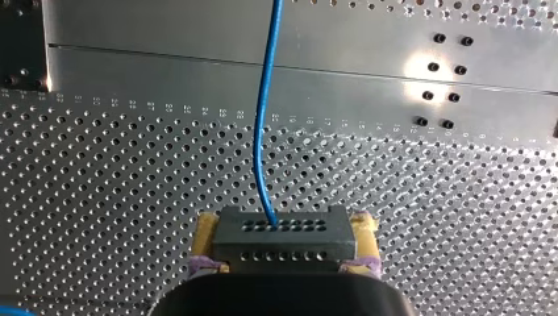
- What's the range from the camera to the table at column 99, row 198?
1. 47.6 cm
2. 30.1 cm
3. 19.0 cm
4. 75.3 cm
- 1
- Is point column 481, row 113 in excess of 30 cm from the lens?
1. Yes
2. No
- 1
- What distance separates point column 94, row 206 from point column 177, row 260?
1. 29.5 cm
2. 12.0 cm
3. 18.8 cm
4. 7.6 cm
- 2
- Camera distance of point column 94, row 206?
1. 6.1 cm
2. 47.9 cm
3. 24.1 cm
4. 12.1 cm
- 2
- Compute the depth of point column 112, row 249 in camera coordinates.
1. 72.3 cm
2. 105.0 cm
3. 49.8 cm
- 3
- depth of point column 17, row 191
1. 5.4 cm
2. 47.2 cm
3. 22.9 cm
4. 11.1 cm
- 2
